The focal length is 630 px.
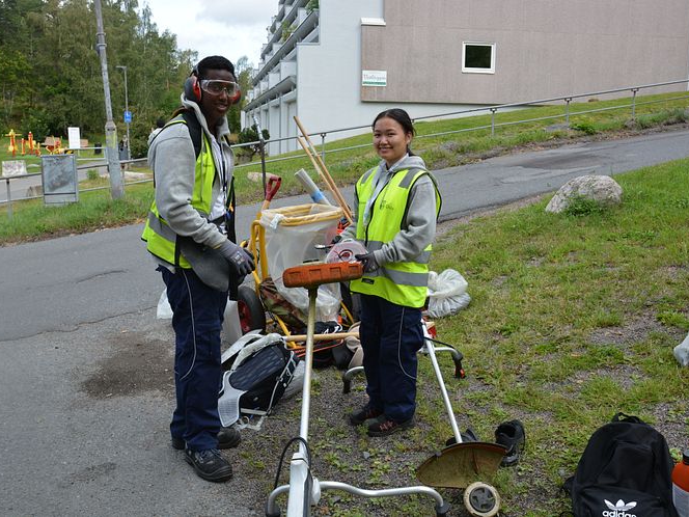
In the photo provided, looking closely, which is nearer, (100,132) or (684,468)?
(684,468)

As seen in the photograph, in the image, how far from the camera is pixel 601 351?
15.3 feet

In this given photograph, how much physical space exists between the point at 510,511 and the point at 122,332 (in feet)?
14.0

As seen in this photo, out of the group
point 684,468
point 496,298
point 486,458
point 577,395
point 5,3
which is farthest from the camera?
point 5,3

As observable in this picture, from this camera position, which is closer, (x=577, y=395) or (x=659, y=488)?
(x=659, y=488)

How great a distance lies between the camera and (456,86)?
28.9 m

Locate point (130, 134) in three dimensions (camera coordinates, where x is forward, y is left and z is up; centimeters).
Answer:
(6021, 2041, 1181)

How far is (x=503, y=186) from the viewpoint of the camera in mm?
12015

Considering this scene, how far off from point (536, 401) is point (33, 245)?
9.22 m

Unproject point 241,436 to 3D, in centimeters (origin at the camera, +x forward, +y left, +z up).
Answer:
(407, 66, -115)

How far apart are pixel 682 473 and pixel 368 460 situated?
5.47 ft

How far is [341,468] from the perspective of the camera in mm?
3664

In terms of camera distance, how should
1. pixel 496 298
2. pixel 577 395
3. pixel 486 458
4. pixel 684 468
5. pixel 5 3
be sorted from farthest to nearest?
1. pixel 5 3
2. pixel 496 298
3. pixel 577 395
4. pixel 486 458
5. pixel 684 468

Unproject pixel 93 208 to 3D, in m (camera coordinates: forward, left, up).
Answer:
(12.34, 4.89, 0.98)

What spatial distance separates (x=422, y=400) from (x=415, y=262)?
116 cm

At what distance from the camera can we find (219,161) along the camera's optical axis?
3.59 m

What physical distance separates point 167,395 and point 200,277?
1.64m

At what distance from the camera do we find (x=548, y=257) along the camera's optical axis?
6.86 meters

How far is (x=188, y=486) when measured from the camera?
352 cm

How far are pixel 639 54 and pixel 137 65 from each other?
160ft

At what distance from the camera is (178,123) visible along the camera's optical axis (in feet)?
11.1

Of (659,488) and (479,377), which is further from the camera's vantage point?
(479,377)

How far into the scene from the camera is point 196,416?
3.66m
